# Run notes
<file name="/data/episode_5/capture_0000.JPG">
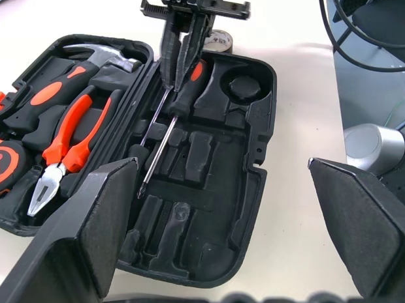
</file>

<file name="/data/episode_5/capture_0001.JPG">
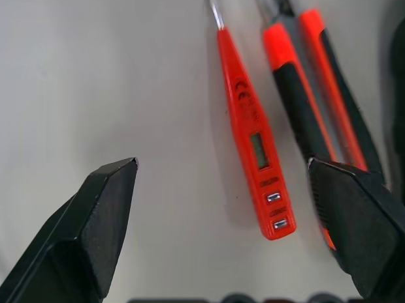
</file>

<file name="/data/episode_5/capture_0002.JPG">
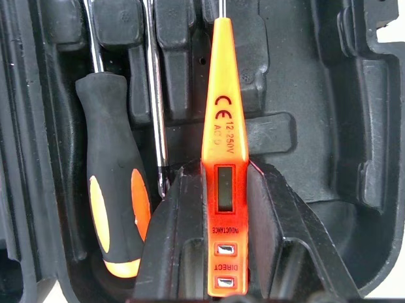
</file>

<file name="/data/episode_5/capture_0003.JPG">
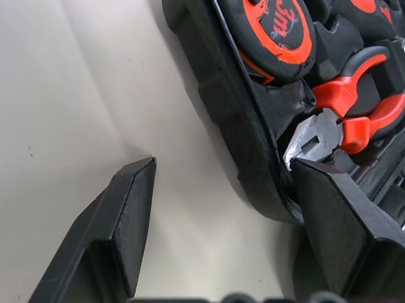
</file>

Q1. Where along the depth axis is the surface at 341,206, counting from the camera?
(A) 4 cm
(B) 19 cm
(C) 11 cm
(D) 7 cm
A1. D

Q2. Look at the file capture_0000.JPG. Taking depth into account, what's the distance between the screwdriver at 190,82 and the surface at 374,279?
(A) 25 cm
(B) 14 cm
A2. A

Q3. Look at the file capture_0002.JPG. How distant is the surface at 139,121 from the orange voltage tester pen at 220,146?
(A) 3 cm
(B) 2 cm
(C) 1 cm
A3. A

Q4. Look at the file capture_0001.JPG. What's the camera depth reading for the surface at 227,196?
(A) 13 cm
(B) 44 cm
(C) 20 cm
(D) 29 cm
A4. A

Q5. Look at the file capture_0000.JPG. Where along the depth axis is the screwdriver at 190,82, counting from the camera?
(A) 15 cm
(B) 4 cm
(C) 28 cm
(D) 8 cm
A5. C

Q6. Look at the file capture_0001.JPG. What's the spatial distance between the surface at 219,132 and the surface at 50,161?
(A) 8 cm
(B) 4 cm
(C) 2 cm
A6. A

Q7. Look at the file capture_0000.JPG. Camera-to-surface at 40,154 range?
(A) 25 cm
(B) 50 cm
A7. A

